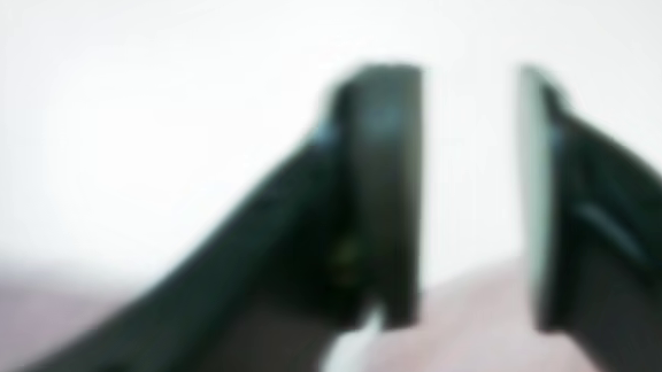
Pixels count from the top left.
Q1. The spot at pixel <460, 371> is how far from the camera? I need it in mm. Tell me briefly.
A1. From where the picture was taken, the spot at pixel <460, 371> is about 225 mm away.

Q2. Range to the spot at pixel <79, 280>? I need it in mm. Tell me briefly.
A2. The camera sees the spot at pixel <79, 280> at a depth of 245 mm.

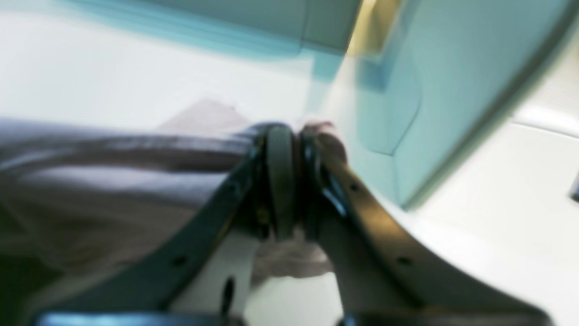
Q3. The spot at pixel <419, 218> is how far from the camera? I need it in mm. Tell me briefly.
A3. From where the picture was taken, the spot at pixel <419, 218> is about 349 mm away.

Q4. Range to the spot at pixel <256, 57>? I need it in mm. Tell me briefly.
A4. The camera sees the spot at pixel <256, 57> at a depth of 519 mm.

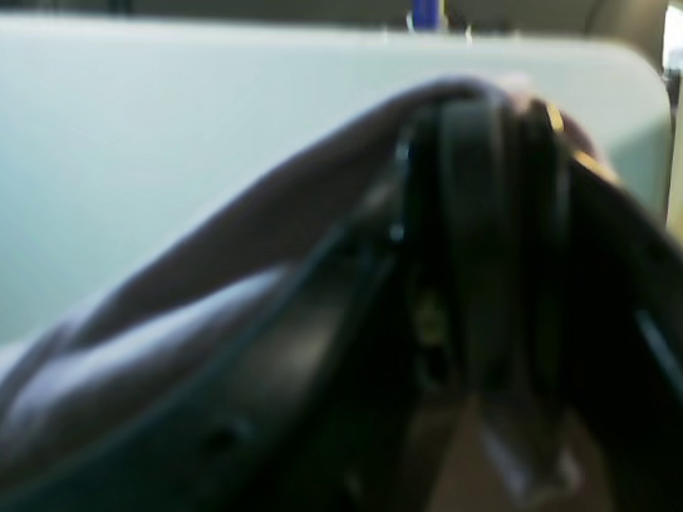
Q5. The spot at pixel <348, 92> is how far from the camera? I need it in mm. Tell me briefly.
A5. From where the picture was taken, the spot at pixel <348, 92> is about 629 mm away.

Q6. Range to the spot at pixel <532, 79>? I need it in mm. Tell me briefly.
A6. The camera sees the spot at pixel <532, 79> at a depth of 585 mm.

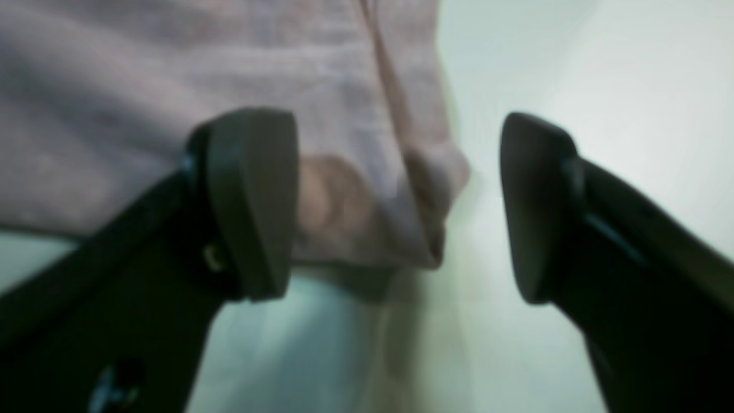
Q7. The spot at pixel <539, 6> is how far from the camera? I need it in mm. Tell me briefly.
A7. From where the picture was taken, the spot at pixel <539, 6> is about 147 mm away.

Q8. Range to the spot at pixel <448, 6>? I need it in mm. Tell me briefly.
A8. The camera sees the spot at pixel <448, 6> at a depth of 146 mm.

